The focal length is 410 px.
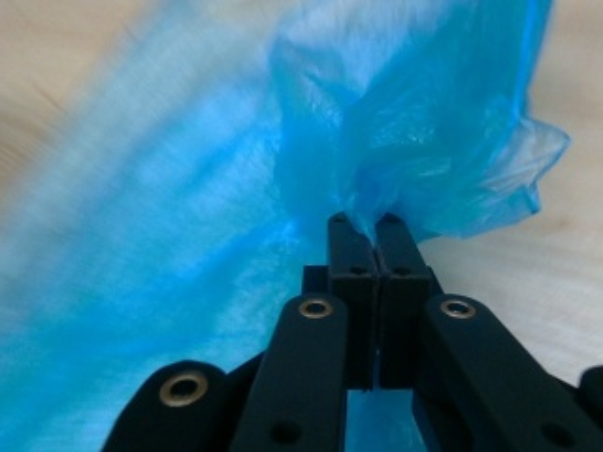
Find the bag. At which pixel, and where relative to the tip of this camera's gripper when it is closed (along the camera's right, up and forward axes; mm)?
[300, 170], offset (-15, 30, 46)

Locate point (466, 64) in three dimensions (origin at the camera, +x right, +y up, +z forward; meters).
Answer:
(0.055, 0.054, 0.134)

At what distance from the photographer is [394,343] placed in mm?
81

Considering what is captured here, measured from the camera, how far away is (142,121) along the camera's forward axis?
0.215 meters

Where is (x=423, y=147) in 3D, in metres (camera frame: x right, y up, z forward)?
(0.039, 0.025, 0.129)

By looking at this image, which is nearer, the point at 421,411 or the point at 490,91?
the point at 421,411

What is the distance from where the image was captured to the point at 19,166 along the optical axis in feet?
0.721

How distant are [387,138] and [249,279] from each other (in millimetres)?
74

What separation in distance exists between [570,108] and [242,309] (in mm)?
167

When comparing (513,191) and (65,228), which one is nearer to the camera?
(513,191)

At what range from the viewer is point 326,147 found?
148mm

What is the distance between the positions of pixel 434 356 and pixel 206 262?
119mm

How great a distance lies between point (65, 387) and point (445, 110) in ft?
0.582

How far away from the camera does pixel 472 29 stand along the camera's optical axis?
13.4 centimetres

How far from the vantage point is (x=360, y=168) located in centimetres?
12.9

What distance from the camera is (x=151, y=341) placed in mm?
164

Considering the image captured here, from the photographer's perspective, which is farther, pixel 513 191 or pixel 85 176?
pixel 85 176

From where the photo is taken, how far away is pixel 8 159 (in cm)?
22.4
